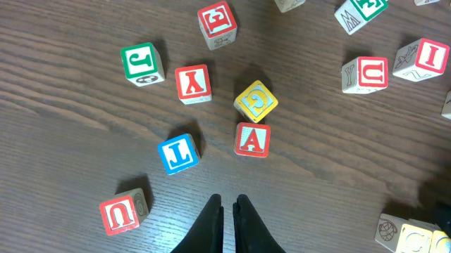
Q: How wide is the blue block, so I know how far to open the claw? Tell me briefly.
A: Roughly 3.3 centimeters.
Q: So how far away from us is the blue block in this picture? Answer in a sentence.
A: That's 20.9 centimeters.
